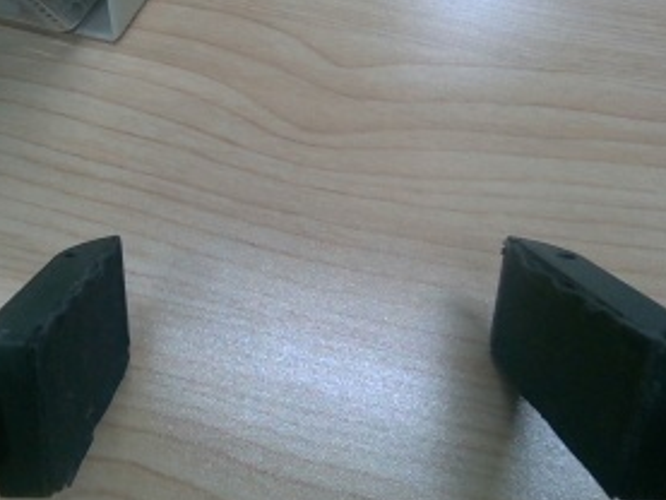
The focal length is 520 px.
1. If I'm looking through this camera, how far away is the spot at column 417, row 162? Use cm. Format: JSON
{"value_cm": 13.3}
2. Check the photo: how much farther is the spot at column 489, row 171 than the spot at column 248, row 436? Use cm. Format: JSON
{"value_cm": 3.5}
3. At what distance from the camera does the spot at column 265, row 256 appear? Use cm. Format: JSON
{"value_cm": 11.7}
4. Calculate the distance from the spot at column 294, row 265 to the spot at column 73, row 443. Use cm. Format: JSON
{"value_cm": 6.0}
